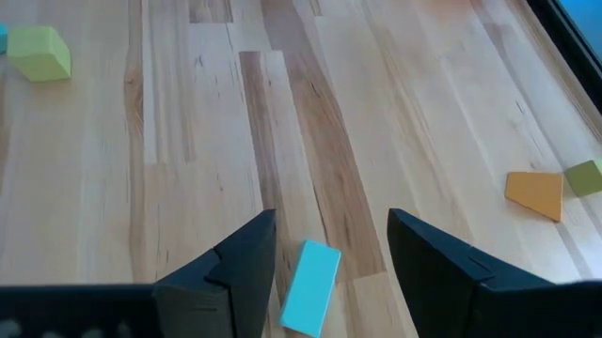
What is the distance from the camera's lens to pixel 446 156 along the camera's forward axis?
0.298m

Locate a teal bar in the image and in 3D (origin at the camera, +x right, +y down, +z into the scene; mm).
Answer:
(310,275), at (3, 75, 216)

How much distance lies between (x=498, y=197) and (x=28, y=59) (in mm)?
417

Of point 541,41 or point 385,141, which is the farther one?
point 541,41

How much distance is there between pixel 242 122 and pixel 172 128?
59 millimetres

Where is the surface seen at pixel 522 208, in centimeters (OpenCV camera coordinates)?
(20.7, 3.7, 28.9)

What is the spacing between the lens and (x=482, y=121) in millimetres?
323

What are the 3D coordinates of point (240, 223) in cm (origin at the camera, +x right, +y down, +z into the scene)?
(-5.2, 4.2, 23.7)

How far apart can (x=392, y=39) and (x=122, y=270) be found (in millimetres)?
346

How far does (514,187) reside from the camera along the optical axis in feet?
0.956

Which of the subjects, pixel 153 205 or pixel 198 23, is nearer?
pixel 153 205

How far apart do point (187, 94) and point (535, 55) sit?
42.0 centimetres

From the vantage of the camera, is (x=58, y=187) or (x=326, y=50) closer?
(x=58, y=187)

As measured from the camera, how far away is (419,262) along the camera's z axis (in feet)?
0.264

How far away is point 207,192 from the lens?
0.242 metres

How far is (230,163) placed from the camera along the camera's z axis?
10.05 inches

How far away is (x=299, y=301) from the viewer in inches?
8.20

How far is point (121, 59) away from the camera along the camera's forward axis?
275 mm
